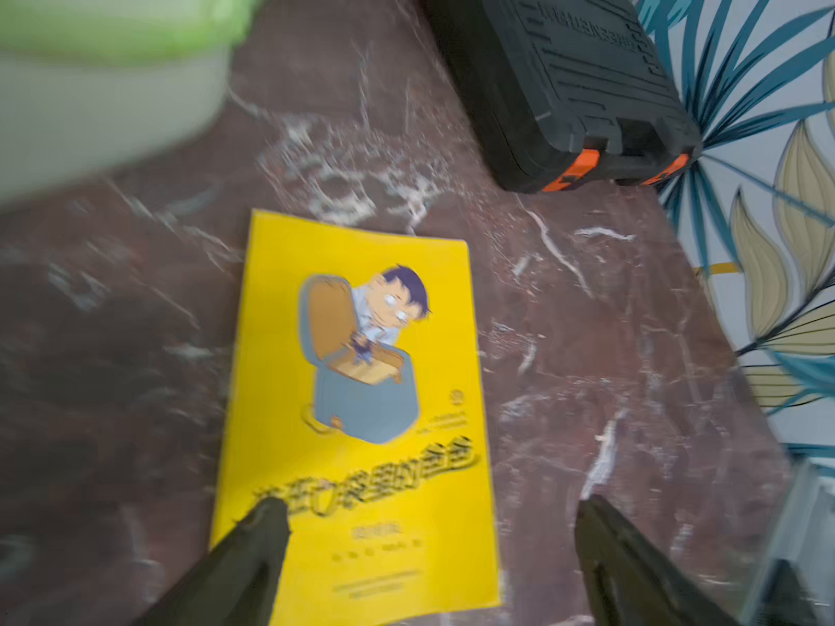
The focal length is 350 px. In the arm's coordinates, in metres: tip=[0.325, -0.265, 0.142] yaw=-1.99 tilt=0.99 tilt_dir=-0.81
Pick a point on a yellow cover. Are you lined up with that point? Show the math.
Yellow cover: at (357, 435)
Going straight down, the gripper lands at: (320, 495)
Error right in the image ≈ 0.017 m
Error up in the image ≈ 0.029 m
Image right, in the arm's axes = (cos(yaw), sin(yaw)) = (cos(-1.99), sin(-1.99)) = (-0.407, -0.913)
Image up, in the arm's axes = (-sin(yaw), cos(yaw)) = (0.913, -0.407)
Move = error right × image right + error up × image up = 0.017 × (-0.407, -0.913) + 0.029 × (0.913, -0.407) = (0.020, -0.027) m
New position = tip + move = (0.325, -0.265) + (0.020, -0.027) = (0.345, -0.292) m
Distance to move = √(0.020² + (-0.027)²) = 0.034 m
Lined up (within 0.02 m)? 0.034 ≥ 0.02, so no
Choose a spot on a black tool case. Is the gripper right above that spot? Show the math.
Black tool case: at (569, 94)
Going straight down, the gripper lands at: (320, 495)
Error right in the image ≈ 0.171 m
Error up in the image ≈ 0.317 m
Image right, in the arm's axes = (cos(yaw), sin(yaw)) = (cos(-1.99), sin(-1.99)) = (-0.407, -0.913)
Image up, in the arm's axes = (-sin(yaw), cos(yaw)) = (0.913, -0.407)
Move = error right × image right + error up × image up = 0.171 × (-0.407, -0.913) + 0.317 × (0.913, -0.407) = (0.220, -0.285) m
New position = tip + move = (0.325, -0.265) + (0.220, -0.285) = (0.545, -0.550) m
Distance to move = √(0.220² + (-0.285)²) = 0.360 m
Lined up (within 0.02 m)? 0.360 ≥ 0.02, so no
